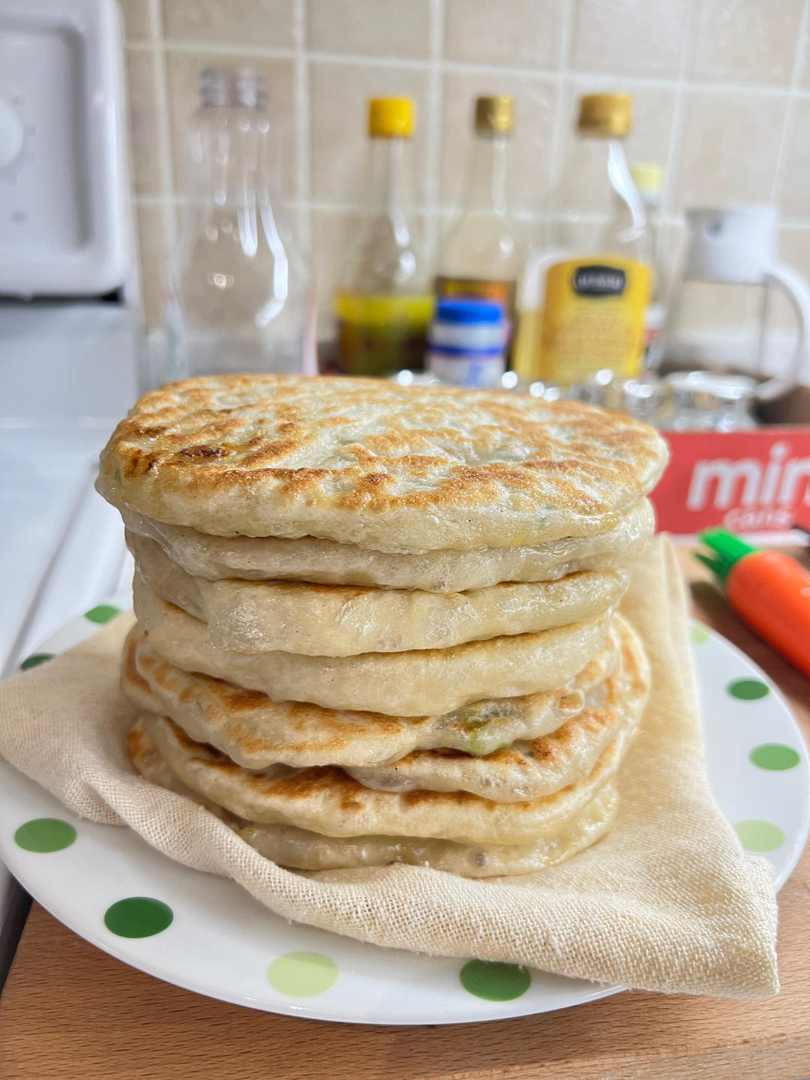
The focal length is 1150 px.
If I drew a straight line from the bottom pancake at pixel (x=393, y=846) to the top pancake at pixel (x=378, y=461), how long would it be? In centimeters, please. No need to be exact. 11 centimeters
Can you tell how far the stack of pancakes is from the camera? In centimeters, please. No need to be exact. 32 centimeters
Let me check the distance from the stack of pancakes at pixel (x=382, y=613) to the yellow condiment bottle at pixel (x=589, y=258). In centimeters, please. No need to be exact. 38 centimeters
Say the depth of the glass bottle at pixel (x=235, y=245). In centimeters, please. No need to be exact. 62 centimeters
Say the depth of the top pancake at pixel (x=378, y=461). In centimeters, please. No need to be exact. 33 centimeters
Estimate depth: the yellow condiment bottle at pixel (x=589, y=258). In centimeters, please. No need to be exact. 64 centimeters
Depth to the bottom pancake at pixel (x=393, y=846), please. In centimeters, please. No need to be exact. 34 centimeters
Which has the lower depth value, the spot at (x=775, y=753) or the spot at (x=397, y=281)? The spot at (x=775, y=753)
